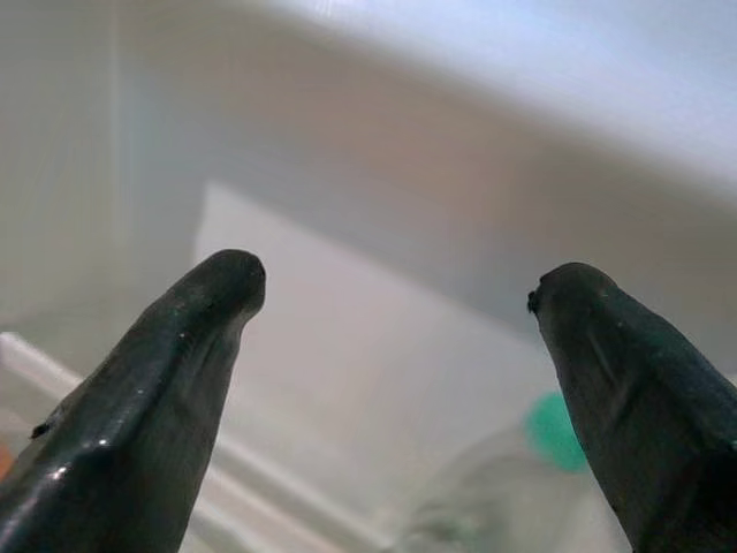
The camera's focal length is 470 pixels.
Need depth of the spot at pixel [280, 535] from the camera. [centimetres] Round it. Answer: 25 centimetres.
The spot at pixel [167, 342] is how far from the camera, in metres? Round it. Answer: 0.07 metres.
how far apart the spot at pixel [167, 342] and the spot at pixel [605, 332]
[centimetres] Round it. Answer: 7 centimetres.
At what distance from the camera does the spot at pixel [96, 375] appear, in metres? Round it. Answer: 0.06 metres.
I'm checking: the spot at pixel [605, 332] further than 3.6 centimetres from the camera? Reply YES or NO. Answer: YES.
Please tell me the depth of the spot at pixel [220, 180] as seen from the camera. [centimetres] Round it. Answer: 23 centimetres.
